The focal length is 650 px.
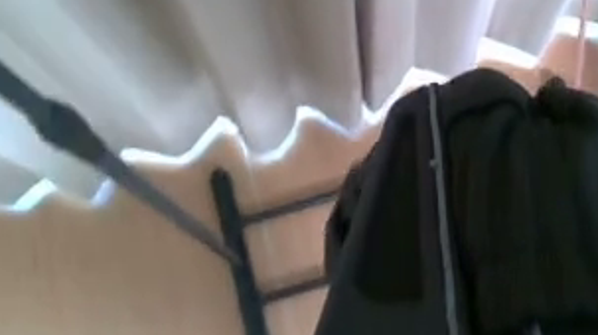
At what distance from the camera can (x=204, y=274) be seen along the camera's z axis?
138.5cm

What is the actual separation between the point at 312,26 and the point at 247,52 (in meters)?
0.109

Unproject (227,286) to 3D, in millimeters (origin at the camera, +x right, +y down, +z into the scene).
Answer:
(-136, 239, 1371)

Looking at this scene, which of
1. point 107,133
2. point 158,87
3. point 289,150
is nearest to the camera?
point 158,87

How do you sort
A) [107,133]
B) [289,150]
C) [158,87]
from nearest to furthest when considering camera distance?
[158,87] < [107,133] < [289,150]

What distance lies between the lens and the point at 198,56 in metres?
1.026

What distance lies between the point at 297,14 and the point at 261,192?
50.8 centimetres

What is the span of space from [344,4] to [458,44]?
0.370m

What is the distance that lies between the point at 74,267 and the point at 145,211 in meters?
0.174

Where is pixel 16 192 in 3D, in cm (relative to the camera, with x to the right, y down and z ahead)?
(-56.6, 4.7, 144.5)

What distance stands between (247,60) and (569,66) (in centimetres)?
79.0

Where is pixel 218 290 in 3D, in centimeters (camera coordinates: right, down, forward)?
(-15.5, 24.6, 137.1)

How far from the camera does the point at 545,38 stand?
1.285m

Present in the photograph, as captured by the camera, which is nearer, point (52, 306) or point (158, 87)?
point (158, 87)

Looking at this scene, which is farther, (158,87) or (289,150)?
(289,150)

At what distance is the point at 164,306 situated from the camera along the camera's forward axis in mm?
1376

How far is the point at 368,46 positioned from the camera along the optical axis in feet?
3.519

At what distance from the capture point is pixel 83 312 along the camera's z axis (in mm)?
1396

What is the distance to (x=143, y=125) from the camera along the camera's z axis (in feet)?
3.977

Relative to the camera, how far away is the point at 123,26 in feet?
2.937

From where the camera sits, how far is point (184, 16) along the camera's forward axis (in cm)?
89.6

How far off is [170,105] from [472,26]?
1.811 feet
